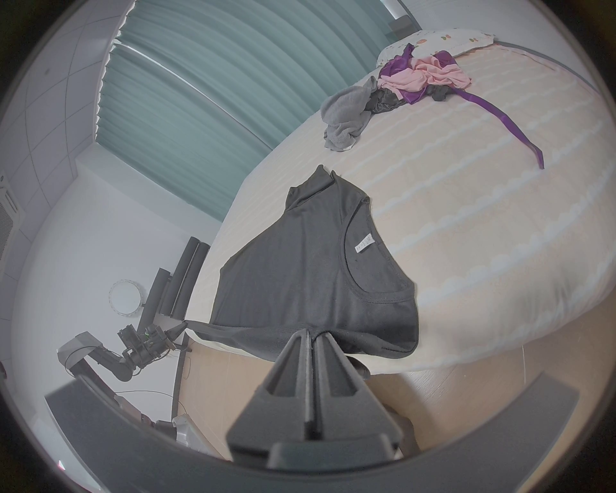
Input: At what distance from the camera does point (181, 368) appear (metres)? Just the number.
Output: 1.69
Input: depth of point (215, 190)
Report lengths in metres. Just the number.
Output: 2.10
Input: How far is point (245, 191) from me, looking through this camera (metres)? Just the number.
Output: 1.19
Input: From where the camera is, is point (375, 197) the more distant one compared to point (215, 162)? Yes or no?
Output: no
